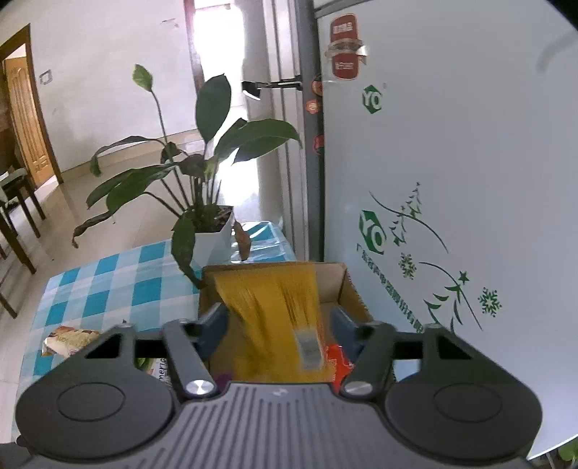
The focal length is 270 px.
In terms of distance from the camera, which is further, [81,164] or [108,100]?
[81,164]

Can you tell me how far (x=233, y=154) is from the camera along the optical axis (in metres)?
0.345

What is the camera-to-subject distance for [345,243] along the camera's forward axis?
44.3 cm

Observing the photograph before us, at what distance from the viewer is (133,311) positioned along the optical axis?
0.374m

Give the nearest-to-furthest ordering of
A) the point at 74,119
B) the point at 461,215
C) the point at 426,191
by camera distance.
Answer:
the point at 461,215 → the point at 426,191 → the point at 74,119

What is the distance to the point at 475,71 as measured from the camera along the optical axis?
116 millimetres

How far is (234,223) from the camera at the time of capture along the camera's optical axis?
0.453 m

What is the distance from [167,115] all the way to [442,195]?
2.607m

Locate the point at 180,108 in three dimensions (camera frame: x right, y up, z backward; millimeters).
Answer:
(-935, 1314, -2161)

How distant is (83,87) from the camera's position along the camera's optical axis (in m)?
1.689

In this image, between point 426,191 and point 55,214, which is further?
point 55,214

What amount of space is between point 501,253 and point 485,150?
2.89 inches

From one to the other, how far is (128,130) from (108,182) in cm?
236.1

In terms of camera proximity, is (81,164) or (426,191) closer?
(426,191)

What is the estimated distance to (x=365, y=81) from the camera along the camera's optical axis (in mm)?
252

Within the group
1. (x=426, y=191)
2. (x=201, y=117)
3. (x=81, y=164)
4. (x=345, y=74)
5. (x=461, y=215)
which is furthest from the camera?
(x=81, y=164)

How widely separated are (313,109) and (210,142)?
19.9 cm

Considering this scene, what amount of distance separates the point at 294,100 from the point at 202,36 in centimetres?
233.0

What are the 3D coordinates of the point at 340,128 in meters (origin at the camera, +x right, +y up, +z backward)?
(0.087, 0.173, -0.355)

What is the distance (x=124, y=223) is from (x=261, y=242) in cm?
107.4

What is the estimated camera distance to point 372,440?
39 mm

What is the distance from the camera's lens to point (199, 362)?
68 mm

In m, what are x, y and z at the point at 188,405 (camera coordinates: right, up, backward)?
(-0.020, -0.034, -0.049)
